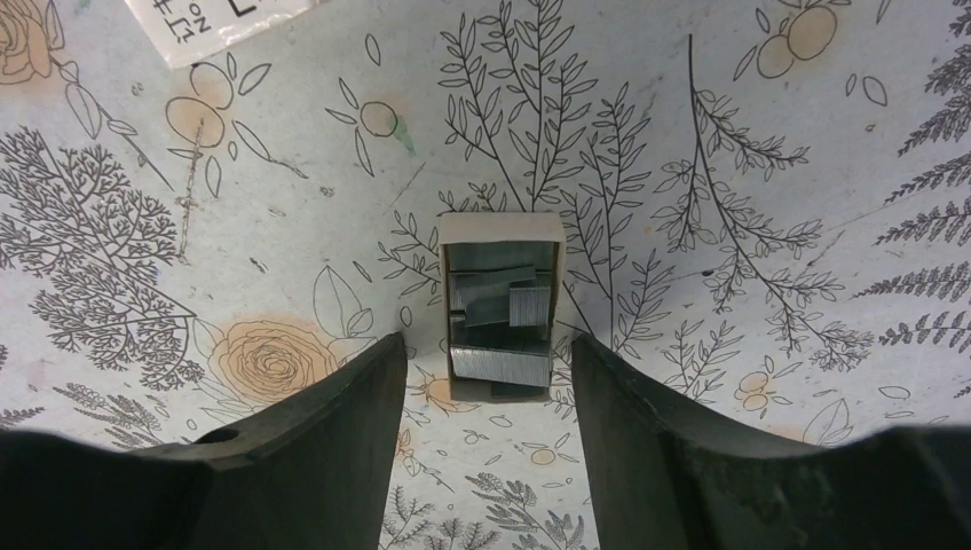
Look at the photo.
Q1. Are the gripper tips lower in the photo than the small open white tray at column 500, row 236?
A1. yes

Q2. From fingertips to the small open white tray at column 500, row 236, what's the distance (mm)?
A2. ~44 mm

